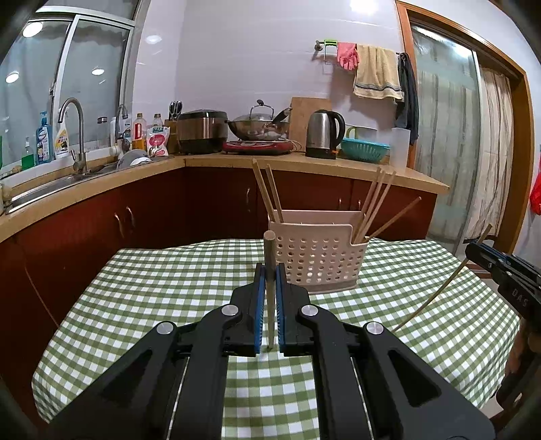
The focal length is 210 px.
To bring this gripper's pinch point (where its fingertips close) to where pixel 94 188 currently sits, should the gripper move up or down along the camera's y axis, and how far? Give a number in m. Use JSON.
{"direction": "up", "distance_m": 0.125}

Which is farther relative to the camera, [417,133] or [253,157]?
[417,133]

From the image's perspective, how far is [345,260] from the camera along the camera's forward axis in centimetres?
35.7

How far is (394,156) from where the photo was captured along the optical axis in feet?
3.055

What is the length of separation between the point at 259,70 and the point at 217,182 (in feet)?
2.935

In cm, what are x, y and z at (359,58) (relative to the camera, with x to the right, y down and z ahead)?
(51.6, -93.5, 86.8)

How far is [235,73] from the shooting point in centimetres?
118.8

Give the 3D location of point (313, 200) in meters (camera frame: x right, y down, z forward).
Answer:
(0.163, -0.069, 0.787)

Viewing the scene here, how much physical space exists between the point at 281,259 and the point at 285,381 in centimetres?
20.1

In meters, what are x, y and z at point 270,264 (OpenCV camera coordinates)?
(0.000, 0.025, 0.110)

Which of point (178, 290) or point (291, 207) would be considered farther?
point (291, 207)

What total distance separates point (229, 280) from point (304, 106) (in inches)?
44.57

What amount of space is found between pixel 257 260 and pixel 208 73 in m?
1.463

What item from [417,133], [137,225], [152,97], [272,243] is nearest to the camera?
[272,243]

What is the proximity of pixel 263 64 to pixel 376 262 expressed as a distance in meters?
1.352

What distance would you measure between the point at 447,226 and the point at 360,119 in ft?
3.911

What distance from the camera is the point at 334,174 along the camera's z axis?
71.5 cm

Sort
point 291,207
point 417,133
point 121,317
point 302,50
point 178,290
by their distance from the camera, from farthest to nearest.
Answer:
point 302,50
point 417,133
point 291,207
point 178,290
point 121,317

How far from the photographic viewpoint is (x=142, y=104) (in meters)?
1.081

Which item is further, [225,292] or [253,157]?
[253,157]

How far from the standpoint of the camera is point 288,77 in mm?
1116

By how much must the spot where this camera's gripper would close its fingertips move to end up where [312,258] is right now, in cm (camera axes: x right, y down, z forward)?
(7.1, 3.3, 21.8)

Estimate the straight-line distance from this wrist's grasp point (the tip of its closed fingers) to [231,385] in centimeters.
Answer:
19.8

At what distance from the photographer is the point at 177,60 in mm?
1227

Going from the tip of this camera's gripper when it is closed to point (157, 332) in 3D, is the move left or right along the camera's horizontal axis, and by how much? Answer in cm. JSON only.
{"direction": "left", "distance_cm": 3.9}

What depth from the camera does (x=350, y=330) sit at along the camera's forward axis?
69 mm

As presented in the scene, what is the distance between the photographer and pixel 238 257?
0.492 metres
